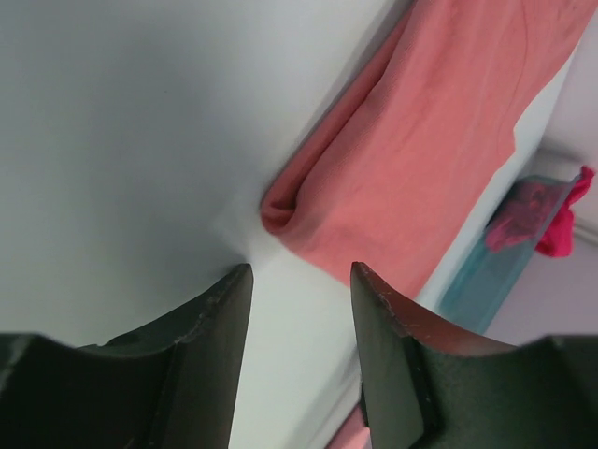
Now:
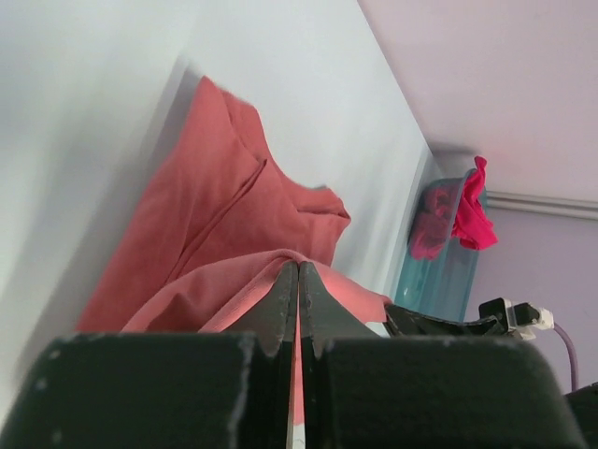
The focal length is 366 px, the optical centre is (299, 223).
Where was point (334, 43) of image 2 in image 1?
out of view
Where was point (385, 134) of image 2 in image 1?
[543, 98]
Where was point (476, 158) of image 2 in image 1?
[584, 167]
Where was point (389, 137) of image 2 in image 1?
[541, 105]
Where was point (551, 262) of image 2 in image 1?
[597, 296]
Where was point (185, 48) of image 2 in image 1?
out of view
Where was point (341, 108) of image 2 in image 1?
hidden
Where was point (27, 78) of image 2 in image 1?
out of view
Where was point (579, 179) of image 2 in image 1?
out of view
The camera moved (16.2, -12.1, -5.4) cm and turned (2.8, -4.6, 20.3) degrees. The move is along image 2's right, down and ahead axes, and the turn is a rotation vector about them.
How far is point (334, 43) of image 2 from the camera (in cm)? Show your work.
In image 1: out of view, so can't triangulate
Depth by eye ≈ 38.1 cm
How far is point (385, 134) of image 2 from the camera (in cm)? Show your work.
In image 1: (543, 98)
Lens distortion: small
Without the rotation = (543, 98) rotated by (-2.8, 4.6, -20.3) degrees = (523, 27)
Disparity in x = 523 - 385 = 138 px
Pixels from centre = 523 - 299 = 224 px
Depth = (focal length * move right - pixels from centre * move ahead) / disparity = (366 * 16.2 - 224 * (-5.4)) / 138 = (5929.2 - (-1209.6)) / 138 = 7138.8 / 138 = 51.7 cm
